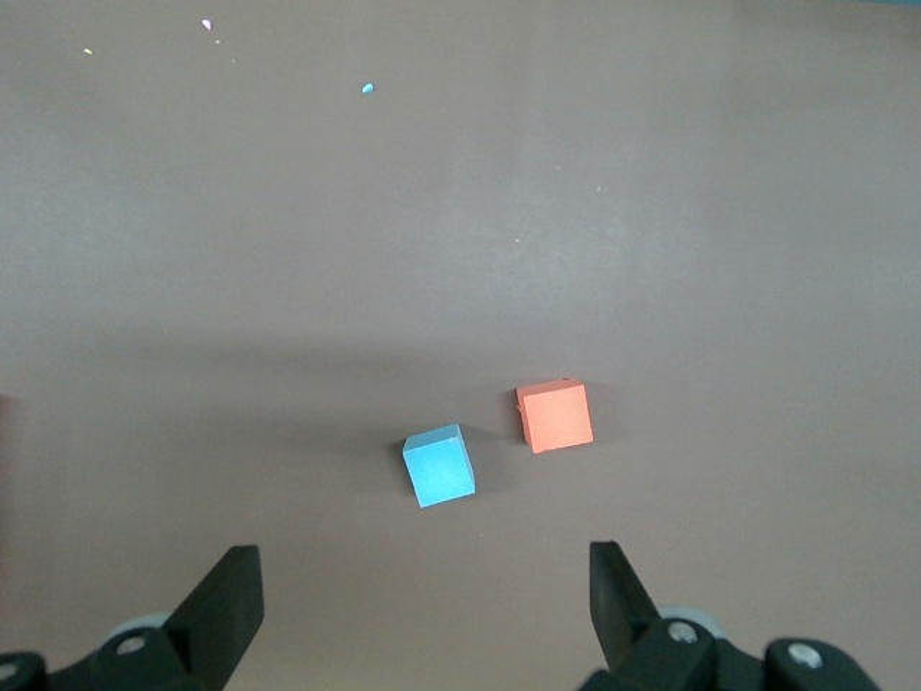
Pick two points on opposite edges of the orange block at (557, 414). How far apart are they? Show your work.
Real span: about 6.9 cm
Endpoints: (521, 422), (589, 408)
Span in pixels = sqrt((589 - 521)^2 + (422 - 408)^2) = 69 px
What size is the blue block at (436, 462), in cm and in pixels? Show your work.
Real span: about 7.0 cm
Endpoints: (428, 432), (448, 499)
Span in pixels = sqrt((448 - 428)^2 + (499 - 432)^2) = 70 px
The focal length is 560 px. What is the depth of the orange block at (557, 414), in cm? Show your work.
Depth = focal length * real span / span in pixels = 560 * 6.9 / 69 = 56.0 cm
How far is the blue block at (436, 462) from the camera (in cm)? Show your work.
Depth = focal length * real span / span in pixels = 560 * 7.0 / 70 = 56.0 cm
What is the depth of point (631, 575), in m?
0.13
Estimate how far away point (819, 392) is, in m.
0.61
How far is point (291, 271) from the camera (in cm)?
59.4
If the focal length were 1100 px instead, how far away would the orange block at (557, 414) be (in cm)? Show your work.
Depth = focal length * real span / span in pixels = 1100 * 6.9 / 69 = 110.0 cm
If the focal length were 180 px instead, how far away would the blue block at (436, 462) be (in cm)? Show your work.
Depth = focal length * real span / span in pixels = 180 * 7.0 / 70 = 18.0 cm
